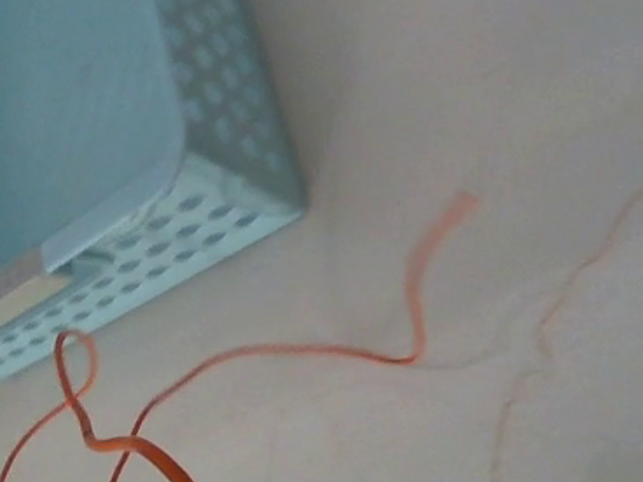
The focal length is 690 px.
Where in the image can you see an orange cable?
(285, 351)

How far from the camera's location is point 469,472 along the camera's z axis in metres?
0.208

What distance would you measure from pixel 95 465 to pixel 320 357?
120mm

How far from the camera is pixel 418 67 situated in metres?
0.248

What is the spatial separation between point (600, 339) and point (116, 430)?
190mm

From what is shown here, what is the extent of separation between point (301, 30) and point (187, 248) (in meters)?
0.100

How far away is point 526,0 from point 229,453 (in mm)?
185

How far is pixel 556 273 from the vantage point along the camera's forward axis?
0.209m

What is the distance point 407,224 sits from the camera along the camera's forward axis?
0.775 feet

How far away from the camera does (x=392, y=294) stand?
0.233 m

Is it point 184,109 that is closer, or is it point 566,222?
point 184,109

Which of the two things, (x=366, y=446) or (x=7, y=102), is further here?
(x=7, y=102)

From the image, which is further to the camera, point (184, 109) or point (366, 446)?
point (366, 446)

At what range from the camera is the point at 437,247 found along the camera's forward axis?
22.9 centimetres

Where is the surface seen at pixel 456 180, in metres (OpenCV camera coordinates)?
(0.043, -0.019, 0.231)

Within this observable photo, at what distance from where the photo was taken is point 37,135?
348 mm

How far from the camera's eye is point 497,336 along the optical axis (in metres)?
0.213

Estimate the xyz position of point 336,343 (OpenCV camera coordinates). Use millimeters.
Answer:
(5, 36, 239)
